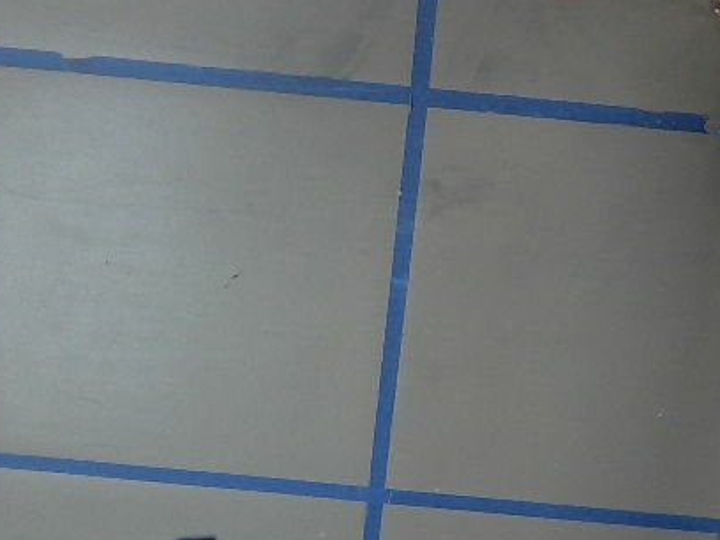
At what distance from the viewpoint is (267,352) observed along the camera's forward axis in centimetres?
47.9

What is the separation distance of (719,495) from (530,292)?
17.5cm

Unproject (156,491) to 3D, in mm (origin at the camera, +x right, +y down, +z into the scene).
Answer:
(-124, 135, 510)

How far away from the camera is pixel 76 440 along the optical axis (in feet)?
1.652

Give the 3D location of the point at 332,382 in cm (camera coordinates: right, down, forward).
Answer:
(-1.6, 6.6, 48.2)

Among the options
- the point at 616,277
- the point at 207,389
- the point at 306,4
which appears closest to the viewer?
the point at 306,4

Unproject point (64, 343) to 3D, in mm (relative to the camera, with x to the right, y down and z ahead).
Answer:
(-171, 42, 486)

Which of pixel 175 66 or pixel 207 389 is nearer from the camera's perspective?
pixel 175 66

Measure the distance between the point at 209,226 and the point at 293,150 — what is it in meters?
0.065

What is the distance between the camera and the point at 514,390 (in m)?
0.475

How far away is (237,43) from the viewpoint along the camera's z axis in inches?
16.94

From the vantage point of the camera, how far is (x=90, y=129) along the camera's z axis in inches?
17.68

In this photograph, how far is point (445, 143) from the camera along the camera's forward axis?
437 millimetres

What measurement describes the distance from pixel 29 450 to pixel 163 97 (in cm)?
23.2

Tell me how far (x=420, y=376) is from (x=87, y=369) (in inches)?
7.69

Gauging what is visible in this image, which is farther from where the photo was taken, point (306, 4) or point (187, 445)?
point (187, 445)

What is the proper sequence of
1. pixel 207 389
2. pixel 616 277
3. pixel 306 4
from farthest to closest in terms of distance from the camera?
1. pixel 207 389
2. pixel 616 277
3. pixel 306 4

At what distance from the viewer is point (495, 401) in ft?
1.568

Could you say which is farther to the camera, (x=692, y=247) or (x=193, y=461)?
(x=193, y=461)

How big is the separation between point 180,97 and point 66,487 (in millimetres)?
251

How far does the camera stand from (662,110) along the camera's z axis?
0.424 m

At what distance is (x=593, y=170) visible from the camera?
0.436m

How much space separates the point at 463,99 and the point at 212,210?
151mm
